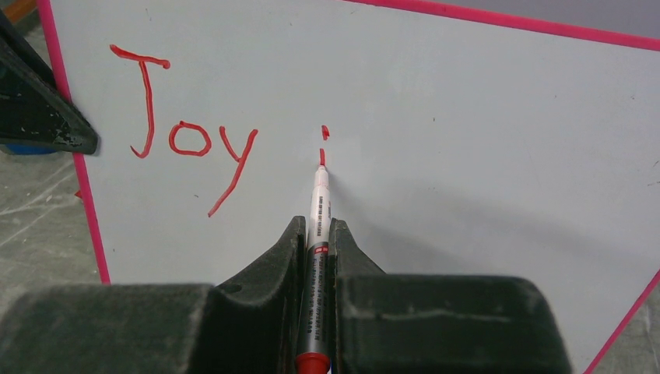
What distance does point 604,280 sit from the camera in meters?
0.252

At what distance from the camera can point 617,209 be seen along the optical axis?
0.223 meters

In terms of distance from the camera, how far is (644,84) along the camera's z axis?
0.602ft

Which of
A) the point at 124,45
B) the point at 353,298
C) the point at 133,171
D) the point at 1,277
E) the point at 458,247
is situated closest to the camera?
the point at 353,298

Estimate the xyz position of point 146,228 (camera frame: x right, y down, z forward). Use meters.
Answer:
(-0.124, 0.028, 0.219)

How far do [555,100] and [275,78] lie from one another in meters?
0.154

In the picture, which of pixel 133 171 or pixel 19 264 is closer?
pixel 133 171

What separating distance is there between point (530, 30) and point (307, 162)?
13.6cm

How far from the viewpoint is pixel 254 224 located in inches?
8.62

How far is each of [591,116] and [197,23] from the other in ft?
0.720

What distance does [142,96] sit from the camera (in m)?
0.180

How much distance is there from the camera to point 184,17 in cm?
16.3

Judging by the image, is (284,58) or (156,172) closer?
(284,58)

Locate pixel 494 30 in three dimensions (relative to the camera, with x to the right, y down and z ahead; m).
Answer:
(0.079, -0.077, 0.168)

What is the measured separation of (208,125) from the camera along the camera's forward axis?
0.189 m

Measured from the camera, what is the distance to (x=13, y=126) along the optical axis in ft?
0.552

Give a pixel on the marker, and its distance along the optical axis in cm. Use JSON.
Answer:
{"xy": [319, 195], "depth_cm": 16.7}

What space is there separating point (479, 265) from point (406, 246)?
5.7 cm
